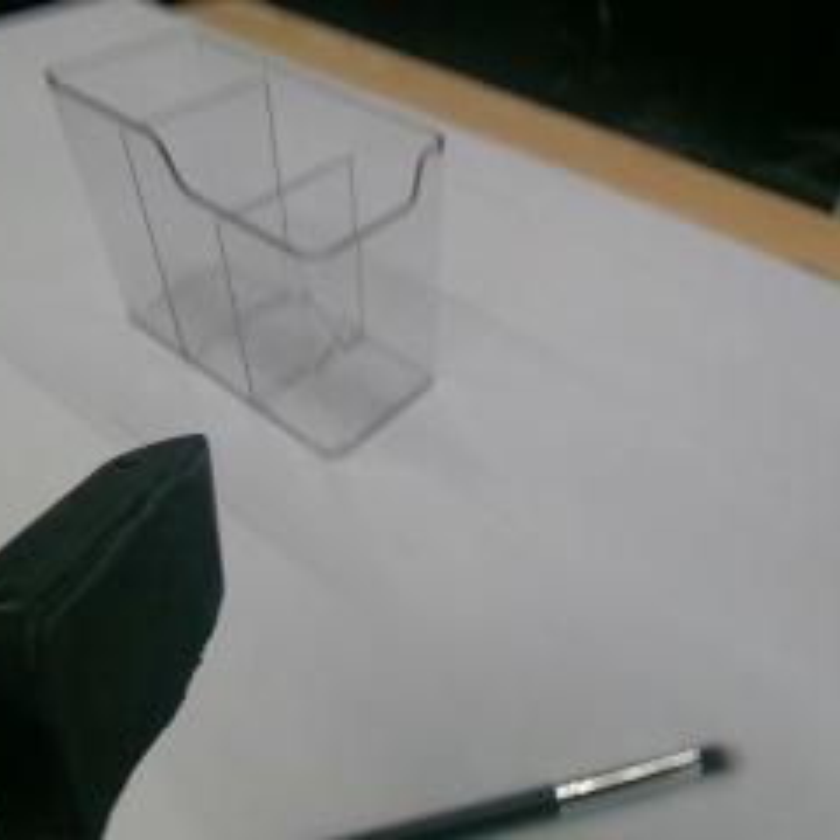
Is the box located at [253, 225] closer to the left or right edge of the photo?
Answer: Left
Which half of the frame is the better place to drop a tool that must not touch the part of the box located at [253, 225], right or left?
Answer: Right
